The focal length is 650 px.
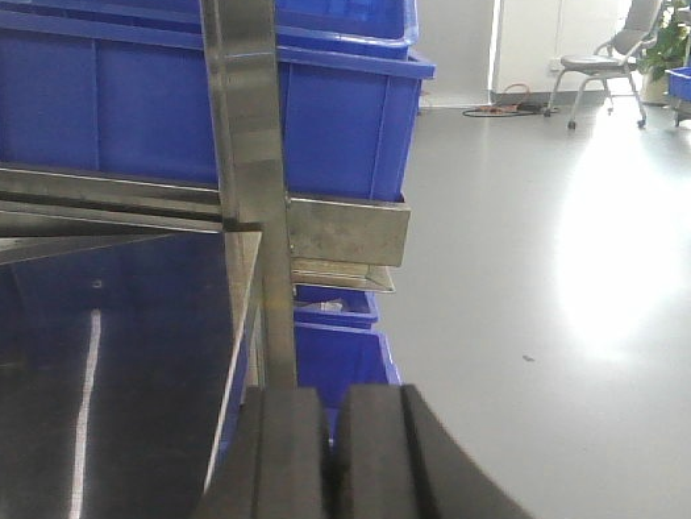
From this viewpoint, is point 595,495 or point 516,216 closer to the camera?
point 595,495

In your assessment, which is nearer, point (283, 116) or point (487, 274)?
point (283, 116)

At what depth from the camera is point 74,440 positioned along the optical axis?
0.35 meters

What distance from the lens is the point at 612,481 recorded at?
1.25m

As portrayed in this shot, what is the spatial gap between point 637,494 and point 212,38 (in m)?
1.11

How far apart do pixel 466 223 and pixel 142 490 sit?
90.83 inches

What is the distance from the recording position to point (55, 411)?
0.37m

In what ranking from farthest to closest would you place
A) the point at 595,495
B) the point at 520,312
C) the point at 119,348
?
the point at 520,312
the point at 595,495
the point at 119,348

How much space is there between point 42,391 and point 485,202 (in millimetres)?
2520

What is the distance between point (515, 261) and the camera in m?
2.20

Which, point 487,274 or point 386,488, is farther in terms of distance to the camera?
point 487,274

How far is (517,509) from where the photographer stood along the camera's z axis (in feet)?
0.27

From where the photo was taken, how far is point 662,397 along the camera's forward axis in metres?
1.48

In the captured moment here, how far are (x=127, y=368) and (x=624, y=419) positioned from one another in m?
1.27

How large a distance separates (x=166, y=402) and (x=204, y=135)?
37.4 cm

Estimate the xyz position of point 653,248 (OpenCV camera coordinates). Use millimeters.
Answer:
(1053, -39, 2258)

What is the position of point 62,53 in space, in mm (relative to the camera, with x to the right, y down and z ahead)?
(-280, -205, 642)

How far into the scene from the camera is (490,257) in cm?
222.9

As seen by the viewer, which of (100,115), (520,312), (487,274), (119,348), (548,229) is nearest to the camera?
(119,348)

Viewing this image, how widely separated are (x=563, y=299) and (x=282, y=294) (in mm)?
1439

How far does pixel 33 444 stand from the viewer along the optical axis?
0.34m

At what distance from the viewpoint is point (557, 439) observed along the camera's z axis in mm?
1367

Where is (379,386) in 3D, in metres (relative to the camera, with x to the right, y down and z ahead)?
(0.006, 0.022, 0.110)
